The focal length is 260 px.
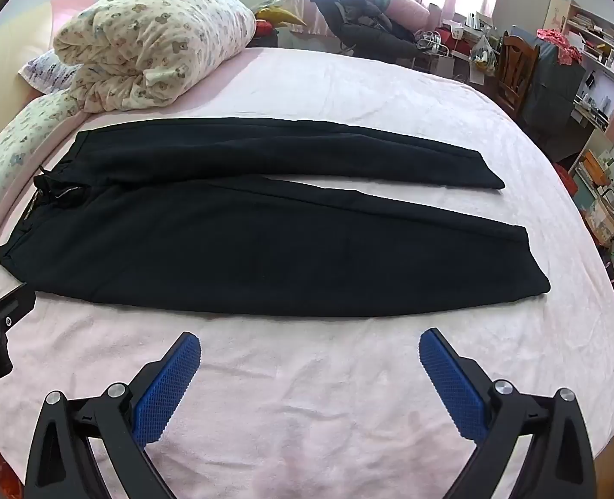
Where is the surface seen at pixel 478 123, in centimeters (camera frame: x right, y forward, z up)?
(52.9, 62.7, 39.5)

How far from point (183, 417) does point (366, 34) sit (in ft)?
5.34

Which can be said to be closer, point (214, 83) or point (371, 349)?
point (371, 349)

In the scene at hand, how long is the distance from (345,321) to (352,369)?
5.0cm

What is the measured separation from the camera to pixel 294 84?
60.8 cm

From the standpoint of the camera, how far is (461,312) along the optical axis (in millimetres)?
270

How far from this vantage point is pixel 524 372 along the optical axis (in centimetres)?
22.0

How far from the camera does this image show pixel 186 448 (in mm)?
165

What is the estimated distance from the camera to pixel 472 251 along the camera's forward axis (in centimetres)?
32.1

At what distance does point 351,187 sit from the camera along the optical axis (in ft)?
1.24

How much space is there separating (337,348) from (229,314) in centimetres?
11.1

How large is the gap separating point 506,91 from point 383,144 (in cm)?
178.8

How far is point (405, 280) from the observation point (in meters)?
0.29

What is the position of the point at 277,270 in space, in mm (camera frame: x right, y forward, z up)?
(-32, 280, -22)

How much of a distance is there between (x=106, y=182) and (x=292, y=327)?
0.37 meters

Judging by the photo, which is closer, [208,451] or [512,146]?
[208,451]

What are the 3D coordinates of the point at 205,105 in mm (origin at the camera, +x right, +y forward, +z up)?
(-234, 513, 333)

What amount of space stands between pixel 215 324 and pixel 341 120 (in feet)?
1.51

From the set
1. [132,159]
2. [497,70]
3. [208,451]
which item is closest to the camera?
[208,451]

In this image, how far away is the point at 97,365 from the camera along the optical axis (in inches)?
7.51

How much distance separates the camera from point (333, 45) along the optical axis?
5.404 ft

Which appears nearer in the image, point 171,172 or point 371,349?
point 371,349

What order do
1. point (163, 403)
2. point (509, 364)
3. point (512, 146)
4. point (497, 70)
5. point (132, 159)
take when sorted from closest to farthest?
point (163, 403), point (509, 364), point (132, 159), point (512, 146), point (497, 70)
